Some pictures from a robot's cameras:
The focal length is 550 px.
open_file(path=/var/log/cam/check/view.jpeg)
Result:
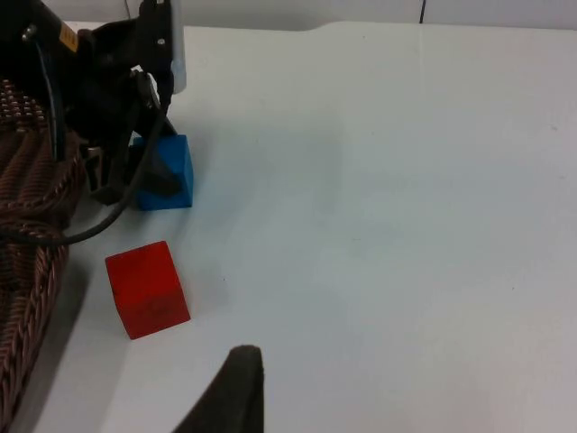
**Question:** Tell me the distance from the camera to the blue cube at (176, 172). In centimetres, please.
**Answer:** 48.2 centimeters

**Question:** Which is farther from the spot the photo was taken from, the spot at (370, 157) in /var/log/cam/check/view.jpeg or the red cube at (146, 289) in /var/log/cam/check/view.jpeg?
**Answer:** the spot at (370, 157) in /var/log/cam/check/view.jpeg

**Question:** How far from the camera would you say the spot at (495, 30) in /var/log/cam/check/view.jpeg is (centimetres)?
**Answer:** 70.7 centimeters

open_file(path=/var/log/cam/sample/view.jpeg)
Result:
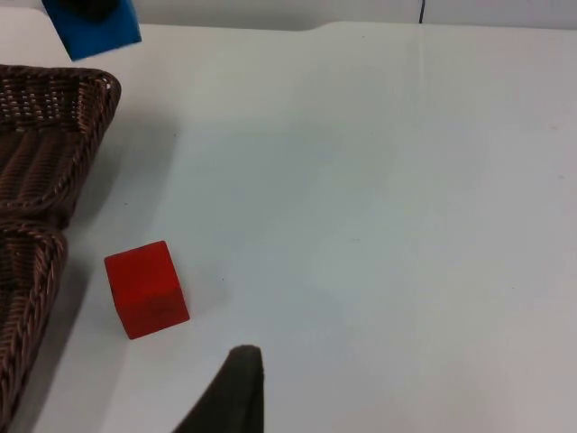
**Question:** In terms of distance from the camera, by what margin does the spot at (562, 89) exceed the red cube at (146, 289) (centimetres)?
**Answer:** 22.3 centimeters

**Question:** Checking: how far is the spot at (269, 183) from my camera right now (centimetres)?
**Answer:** 53.7 centimeters

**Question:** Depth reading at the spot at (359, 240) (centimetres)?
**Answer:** 48.7 centimeters

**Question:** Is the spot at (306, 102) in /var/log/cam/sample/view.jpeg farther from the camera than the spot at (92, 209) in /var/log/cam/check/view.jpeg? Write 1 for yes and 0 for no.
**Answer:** 1

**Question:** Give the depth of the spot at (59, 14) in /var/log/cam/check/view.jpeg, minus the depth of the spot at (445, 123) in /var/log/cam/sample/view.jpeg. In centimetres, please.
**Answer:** 18.2 centimeters

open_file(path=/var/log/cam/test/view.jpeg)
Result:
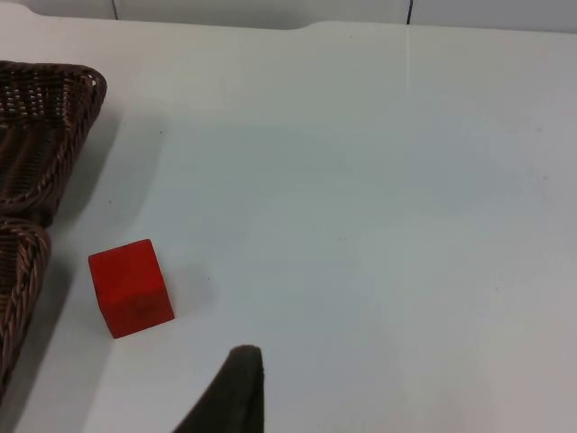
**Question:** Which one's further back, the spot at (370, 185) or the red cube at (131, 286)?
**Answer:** the spot at (370, 185)

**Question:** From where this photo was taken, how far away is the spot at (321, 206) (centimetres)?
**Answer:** 51.5 centimeters

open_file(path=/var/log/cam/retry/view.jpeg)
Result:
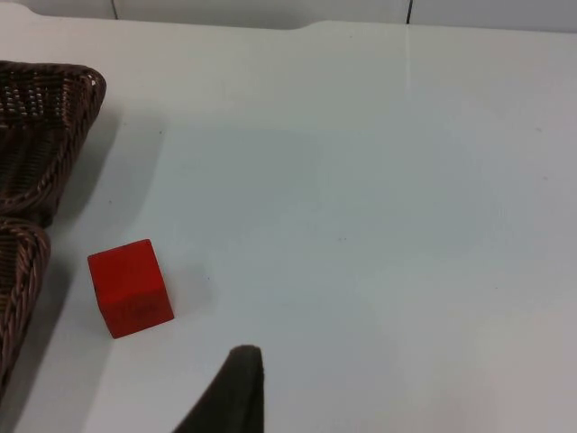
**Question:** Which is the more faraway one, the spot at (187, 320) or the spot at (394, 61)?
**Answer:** the spot at (394, 61)

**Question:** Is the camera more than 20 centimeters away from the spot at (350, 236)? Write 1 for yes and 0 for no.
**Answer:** 1

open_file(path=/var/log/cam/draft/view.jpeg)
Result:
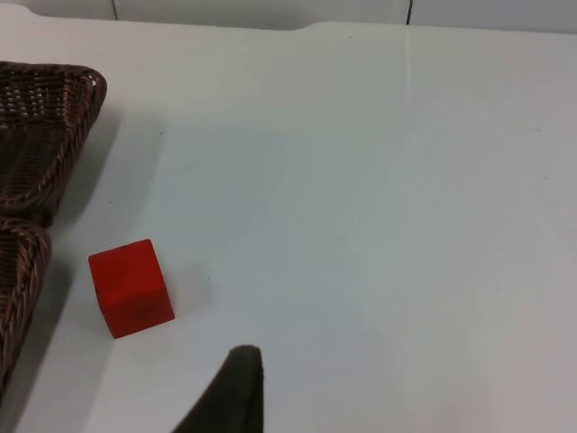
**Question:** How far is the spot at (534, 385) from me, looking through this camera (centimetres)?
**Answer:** 40.0 centimeters

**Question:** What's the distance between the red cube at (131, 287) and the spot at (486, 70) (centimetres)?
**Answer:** 49.3 centimeters

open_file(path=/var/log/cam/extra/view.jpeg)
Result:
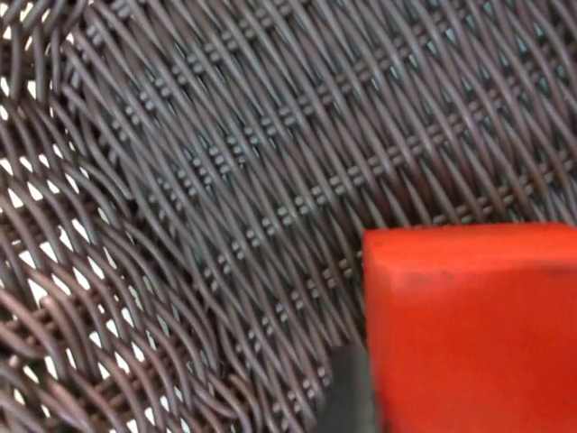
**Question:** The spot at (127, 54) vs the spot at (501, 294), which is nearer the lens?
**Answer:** the spot at (501, 294)

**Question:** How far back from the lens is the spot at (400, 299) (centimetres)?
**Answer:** 9.5 centimeters

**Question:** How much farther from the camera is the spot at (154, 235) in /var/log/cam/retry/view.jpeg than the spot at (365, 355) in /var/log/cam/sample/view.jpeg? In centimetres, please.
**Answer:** 7.7 centimeters

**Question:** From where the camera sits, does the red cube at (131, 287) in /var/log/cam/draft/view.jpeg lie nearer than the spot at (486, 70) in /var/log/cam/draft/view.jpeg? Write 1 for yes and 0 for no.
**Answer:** 1

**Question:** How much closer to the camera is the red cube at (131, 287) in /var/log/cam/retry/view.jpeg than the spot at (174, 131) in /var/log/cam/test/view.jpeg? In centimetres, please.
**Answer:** 18.7 centimeters

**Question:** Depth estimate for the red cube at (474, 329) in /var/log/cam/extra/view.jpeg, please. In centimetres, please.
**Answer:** 9.5 centimeters

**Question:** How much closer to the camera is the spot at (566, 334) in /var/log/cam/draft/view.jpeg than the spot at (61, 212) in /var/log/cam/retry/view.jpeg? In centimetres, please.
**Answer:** 8.3 centimeters

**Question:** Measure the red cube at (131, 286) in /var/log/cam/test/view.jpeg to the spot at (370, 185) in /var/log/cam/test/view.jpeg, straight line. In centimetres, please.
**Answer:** 25.1 centimeters

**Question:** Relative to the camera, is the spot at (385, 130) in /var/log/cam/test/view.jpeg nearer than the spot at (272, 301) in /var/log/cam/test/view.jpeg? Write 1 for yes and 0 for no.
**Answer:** 0

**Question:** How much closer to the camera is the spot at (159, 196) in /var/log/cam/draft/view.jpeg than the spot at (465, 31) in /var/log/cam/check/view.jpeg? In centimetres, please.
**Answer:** 18.1 centimeters

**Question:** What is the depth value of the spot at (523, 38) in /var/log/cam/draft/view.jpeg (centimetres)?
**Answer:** 70.3 centimeters

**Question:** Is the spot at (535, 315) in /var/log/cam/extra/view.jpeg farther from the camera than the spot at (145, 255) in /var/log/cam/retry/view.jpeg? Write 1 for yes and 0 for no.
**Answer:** 0

